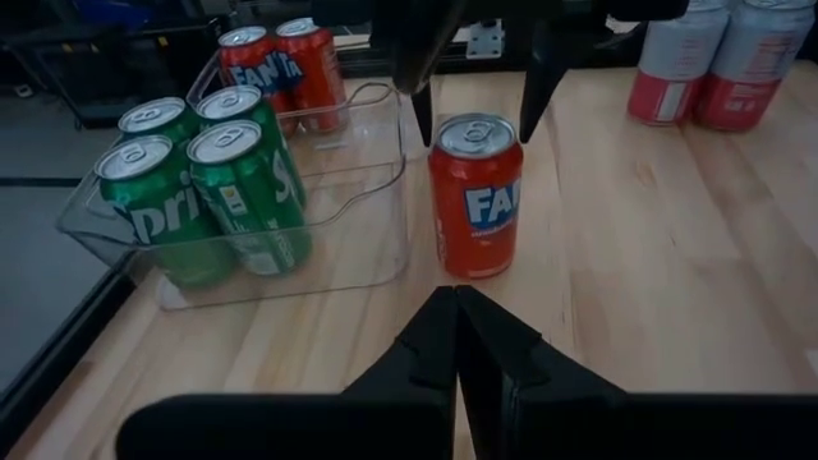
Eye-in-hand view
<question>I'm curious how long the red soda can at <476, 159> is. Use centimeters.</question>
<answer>12.8 centimeters</answer>
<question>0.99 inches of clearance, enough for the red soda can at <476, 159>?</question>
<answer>no</answer>
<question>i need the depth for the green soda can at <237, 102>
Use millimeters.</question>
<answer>349 millimeters</answer>
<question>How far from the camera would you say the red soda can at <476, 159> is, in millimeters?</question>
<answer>262 millimeters</answer>
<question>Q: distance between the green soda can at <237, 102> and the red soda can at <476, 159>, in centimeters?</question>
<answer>21.8 centimeters</answer>
